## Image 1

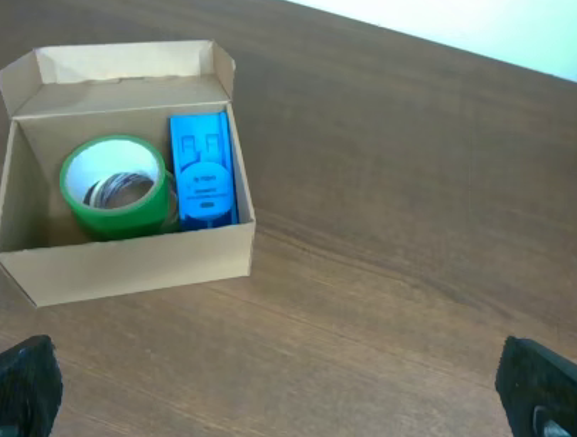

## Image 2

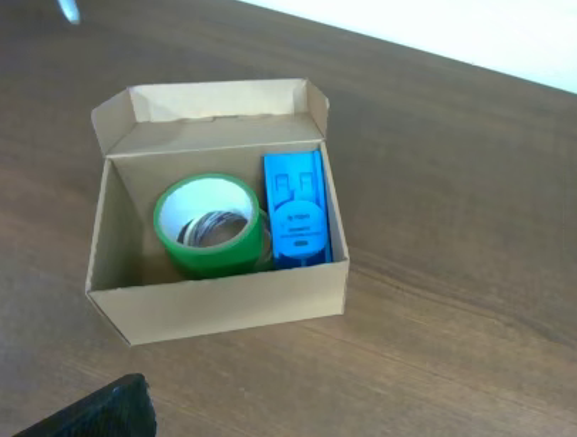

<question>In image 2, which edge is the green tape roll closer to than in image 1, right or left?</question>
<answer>Right</answer>
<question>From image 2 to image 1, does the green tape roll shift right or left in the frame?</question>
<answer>Left</answer>
